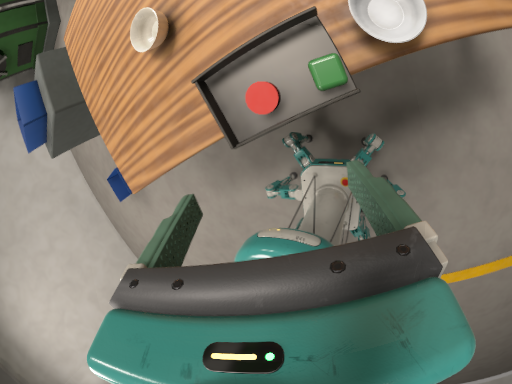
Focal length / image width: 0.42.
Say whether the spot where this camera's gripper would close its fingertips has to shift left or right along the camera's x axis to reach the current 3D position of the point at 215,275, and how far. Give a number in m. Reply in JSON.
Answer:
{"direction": "left", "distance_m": 0.023}

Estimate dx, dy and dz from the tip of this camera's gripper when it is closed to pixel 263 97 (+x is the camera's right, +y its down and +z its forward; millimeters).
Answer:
(1, -141, 154)

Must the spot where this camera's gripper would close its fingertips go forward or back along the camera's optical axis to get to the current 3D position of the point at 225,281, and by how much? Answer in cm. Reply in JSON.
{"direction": "back", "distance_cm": 9.1}

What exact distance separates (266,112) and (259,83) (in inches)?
1.82

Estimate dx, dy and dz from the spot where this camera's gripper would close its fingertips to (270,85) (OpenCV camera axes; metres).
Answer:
(0.011, -0.156, 0.142)

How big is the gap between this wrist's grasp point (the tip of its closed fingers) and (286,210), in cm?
139.5

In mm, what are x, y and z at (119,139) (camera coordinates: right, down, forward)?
(-546, -210, 734)

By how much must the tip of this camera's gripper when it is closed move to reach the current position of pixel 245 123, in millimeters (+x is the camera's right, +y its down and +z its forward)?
(-28, -114, 200)

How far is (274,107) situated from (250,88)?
0.156ft

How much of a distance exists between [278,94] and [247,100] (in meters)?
0.049

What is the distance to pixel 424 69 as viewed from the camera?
702 millimetres

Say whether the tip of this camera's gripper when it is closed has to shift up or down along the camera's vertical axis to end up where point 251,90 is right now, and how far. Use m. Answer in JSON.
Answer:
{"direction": "up", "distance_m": 0.153}

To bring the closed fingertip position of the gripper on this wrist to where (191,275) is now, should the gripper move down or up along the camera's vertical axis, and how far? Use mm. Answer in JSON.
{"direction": "down", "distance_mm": 29}

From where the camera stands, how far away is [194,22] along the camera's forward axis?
37.8 centimetres

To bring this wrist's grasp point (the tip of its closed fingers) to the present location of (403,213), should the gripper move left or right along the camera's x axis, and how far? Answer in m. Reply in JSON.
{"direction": "right", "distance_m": 0.055}

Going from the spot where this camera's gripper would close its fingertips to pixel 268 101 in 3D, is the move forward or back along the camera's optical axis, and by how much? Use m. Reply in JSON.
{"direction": "forward", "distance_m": 0.154}

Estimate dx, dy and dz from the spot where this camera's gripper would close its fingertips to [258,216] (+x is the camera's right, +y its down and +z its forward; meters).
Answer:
(0.009, 0.192, 1.527)

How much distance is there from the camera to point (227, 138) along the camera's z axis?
13.29 inches

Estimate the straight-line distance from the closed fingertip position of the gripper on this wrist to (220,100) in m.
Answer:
0.257

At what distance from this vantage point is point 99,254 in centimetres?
333.1
